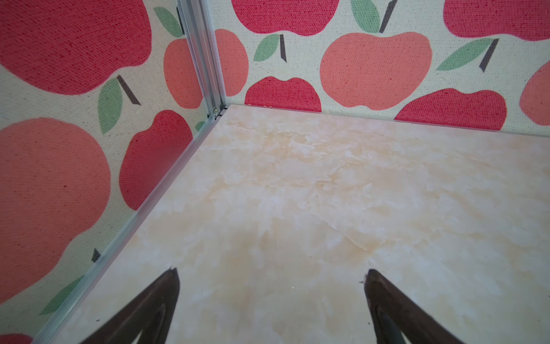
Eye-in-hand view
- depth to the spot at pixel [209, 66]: 41 cm
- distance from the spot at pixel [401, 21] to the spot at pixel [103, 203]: 52 cm
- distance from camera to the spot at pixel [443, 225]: 23 cm
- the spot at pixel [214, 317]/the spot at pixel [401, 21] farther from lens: the spot at pixel [401, 21]
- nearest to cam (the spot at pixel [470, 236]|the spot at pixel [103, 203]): the spot at pixel [470, 236]
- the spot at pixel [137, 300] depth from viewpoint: 7 cm
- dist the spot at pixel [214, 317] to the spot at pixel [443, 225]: 27 cm
